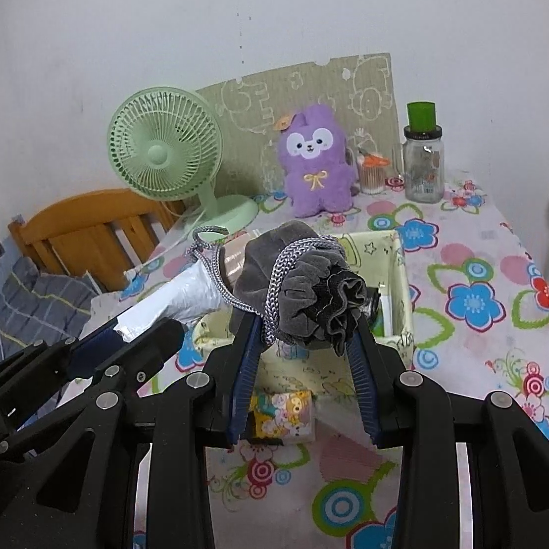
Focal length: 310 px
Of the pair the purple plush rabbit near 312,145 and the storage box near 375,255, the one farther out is the purple plush rabbit.
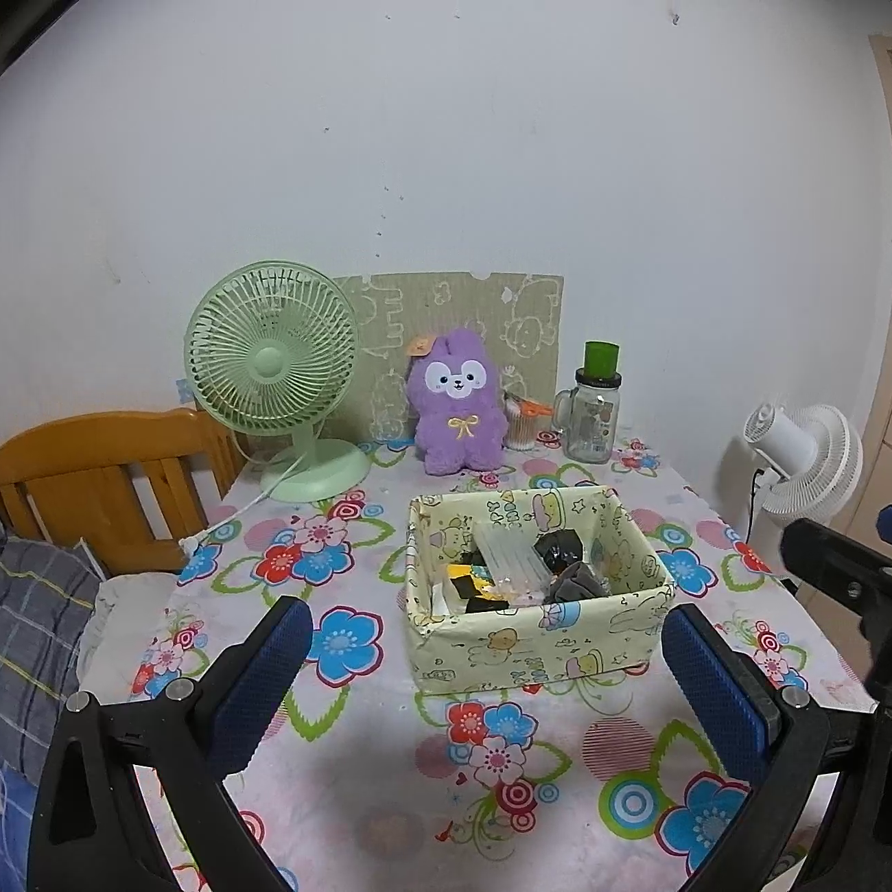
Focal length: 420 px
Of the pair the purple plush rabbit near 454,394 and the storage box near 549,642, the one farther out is the purple plush rabbit.
